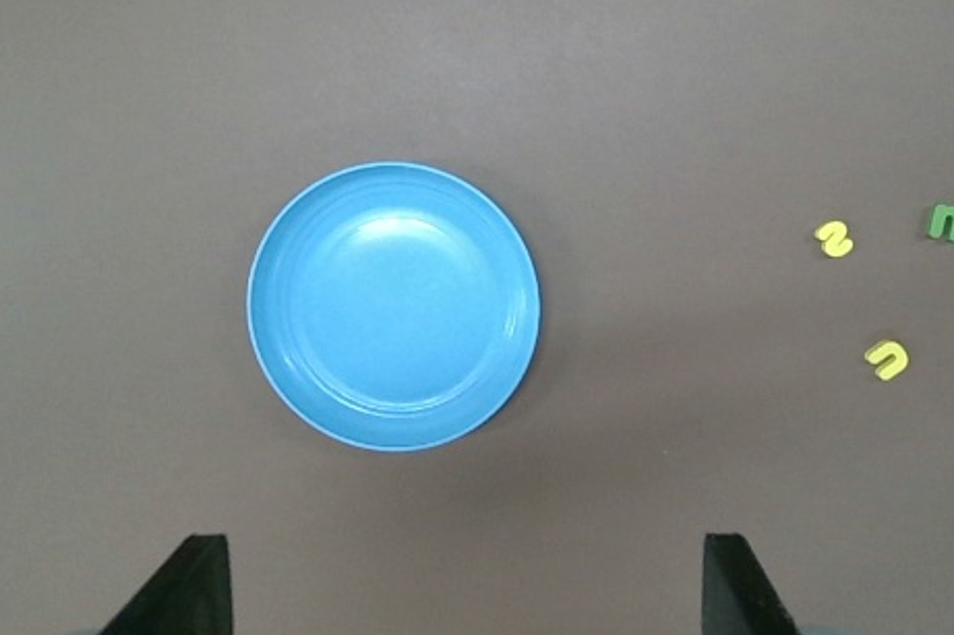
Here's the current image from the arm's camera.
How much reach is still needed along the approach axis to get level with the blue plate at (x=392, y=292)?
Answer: 39.7 cm
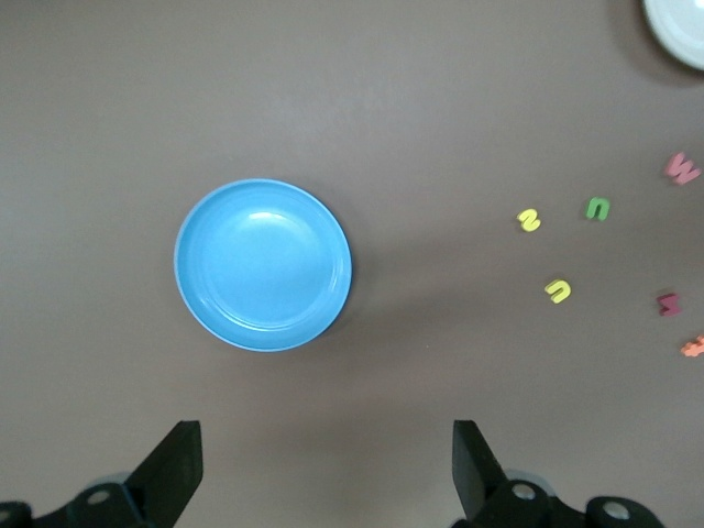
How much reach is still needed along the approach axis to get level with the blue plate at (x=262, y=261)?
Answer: 33.6 cm
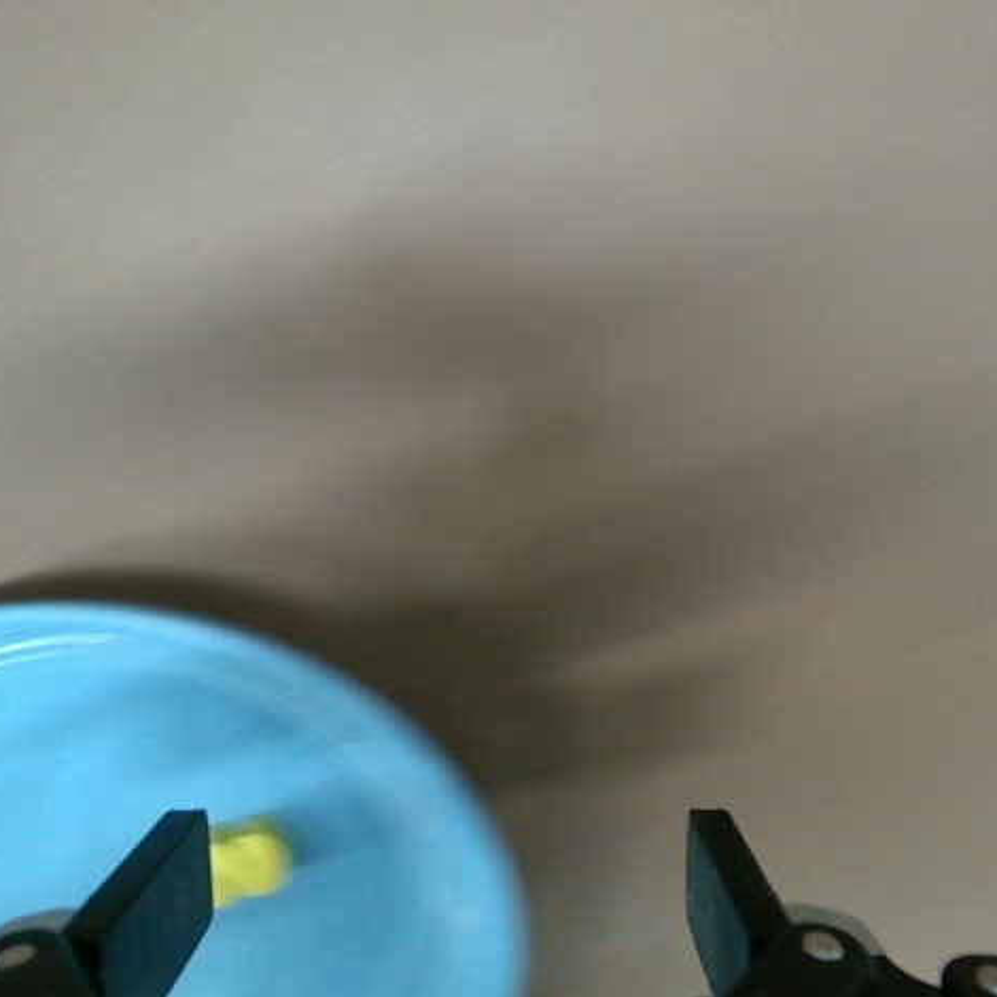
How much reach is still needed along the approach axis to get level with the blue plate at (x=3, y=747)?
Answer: 3.1 cm
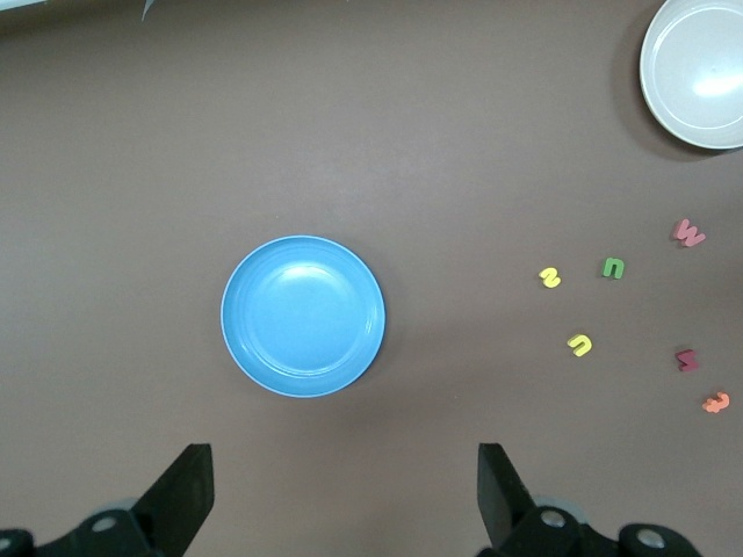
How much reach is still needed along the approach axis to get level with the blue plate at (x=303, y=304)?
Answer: 39.8 cm
